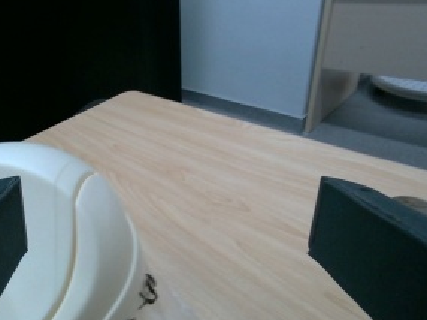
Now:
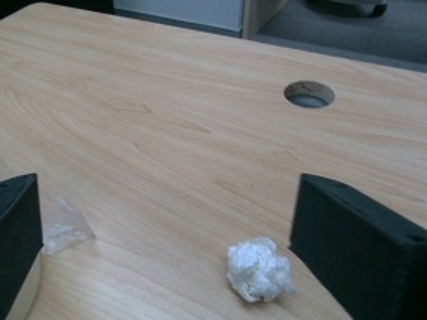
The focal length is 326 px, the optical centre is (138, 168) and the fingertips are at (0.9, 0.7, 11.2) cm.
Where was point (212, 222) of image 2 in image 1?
out of view
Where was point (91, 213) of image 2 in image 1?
[200, 308]
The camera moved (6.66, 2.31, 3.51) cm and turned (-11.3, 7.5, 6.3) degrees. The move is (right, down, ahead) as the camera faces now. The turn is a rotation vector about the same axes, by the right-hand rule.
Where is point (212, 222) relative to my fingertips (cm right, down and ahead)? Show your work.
Same point in image 1: out of view, so can't triangulate
Estimated depth ≈ 25.9 cm
Right of the camera = (x − centre x) × depth / focal length = (212 − 138) × 25.9 / 326 = 5.9 cm
Down from the camera = (y − centre y) × depth / focal length = (222 − 168) × 25.9 / 326 = 4.3 cm
From the fingertips = (right, down, depth) − fingertips = (5.9, 4.3, 25.9) − (0.9, 0.7, 11.2) = (5.0, 3.6, 14.7) cm
Would closing now pinch that exact spot? no
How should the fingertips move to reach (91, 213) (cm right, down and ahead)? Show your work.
Same point in image 1: (200, 308)
Lens distortion: small
Without the rotation = (200, 308) rotated by (11.3, -7.5, -6.3) degrees = (165, 231)
Parallax in x = 165 − 91 = 74 px
Pixels from centre = 165 − 138 = 27 px
Depth = (focal length × move right − pixels from centre × move ahead) / parallax = (326 × 6.66 − 27 × 3.51) / 74 = (2171.16 − 94.77) / 74 = 2076.39 / 74 = 28.1 cm
Right of the camera = (x − centre x) × depth / focal length = (91 − 138) × 28.1 / 326 = -4.1 cm
Down from the camera = (y − centre y) × depth / focal length = (213 − 168) × 28.1 / 326 = 3.9 cm
From the fingertips = (right, down, depth) − fingertips = (-4.1, 3.9, 28.1) − (0.9, 0.7, 11.2) = (-5.0, 3.2, 16.9) cm
Would closing now pinch that exact spot? no
